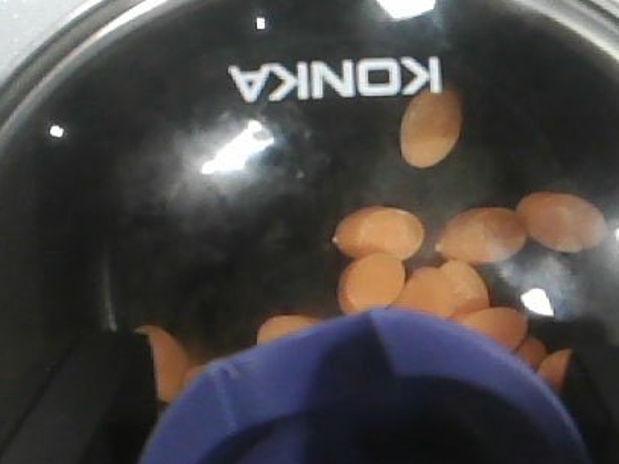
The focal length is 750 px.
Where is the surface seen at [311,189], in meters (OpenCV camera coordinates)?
(0.000, -0.012, 0.213)

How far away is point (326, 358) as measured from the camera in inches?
3.56

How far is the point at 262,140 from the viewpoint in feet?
0.670

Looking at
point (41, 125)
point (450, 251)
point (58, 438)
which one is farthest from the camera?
point (450, 251)

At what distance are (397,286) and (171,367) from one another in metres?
0.071

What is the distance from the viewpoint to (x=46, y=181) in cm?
16.8

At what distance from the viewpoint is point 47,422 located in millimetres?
90

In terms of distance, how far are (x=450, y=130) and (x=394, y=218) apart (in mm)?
30

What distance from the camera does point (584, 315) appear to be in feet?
0.668

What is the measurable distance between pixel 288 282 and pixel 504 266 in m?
0.063

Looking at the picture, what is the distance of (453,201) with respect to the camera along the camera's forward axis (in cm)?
21.4

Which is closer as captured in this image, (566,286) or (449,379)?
(449,379)

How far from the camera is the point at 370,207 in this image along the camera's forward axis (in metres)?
0.215

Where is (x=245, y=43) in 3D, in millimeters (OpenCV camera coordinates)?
(-15, -44, 175)

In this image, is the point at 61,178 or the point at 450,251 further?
the point at 450,251

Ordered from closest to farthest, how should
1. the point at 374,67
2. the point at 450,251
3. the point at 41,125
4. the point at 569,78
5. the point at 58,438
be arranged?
the point at 58,438
the point at 41,125
the point at 569,78
the point at 374,67
the point at 450,251

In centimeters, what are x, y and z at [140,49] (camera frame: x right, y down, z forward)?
(-3.3, -3.6, 15.0)

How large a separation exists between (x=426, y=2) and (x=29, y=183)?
94 millimetres

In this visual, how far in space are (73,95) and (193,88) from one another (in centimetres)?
4.1

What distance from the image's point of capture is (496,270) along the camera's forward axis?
0.214m

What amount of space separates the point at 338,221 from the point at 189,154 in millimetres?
46

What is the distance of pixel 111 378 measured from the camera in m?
0.098

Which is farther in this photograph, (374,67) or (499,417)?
(374,67)
